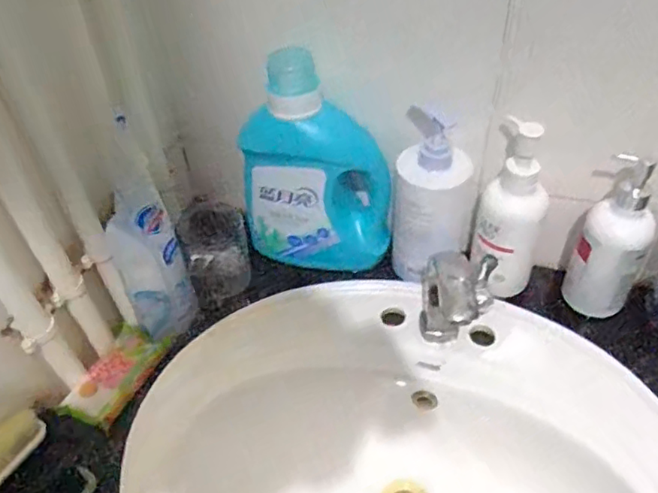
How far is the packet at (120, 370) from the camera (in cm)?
64.3
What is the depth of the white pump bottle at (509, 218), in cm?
64.3
